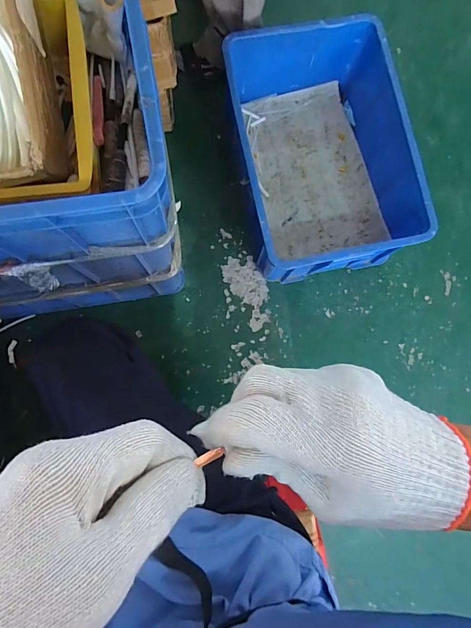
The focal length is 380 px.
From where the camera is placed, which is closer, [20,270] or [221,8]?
[20,270]

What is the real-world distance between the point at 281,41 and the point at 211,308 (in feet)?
2.436

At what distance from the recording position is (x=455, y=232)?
1.226 meters

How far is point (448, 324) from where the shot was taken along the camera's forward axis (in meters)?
1.190

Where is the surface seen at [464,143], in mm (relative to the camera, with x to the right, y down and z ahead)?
(776, -578, 1291)

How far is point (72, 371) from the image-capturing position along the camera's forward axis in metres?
0.504

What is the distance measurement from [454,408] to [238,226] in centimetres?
84.2

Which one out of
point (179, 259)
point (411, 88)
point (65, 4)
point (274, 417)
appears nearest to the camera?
point (274, 417)

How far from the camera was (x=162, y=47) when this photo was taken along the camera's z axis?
86.9 centimetres

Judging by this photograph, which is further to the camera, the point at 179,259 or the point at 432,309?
the point at 432,309

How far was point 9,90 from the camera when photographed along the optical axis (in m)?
0.469

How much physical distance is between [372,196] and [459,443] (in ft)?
3.602

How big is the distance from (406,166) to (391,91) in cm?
19.9

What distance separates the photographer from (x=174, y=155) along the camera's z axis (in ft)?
3.772

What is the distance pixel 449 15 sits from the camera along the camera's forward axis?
143.2cm

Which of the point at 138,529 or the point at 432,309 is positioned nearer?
the point at 138,529

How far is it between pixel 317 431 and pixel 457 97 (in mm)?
1587

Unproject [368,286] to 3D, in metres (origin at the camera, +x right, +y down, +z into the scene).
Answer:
(0.407, -0.086, 1.168)

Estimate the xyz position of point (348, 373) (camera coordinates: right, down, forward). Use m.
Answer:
(0.066, 0.034, 0.221)

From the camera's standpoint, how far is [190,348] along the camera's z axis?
108.7cm

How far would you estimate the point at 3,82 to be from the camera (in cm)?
46.7

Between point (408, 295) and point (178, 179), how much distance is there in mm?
786

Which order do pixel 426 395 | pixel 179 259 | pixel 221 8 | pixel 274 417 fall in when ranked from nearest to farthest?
pixel 274 417 < pixel 179 259 < pixel 221 8 < pixel 426 395
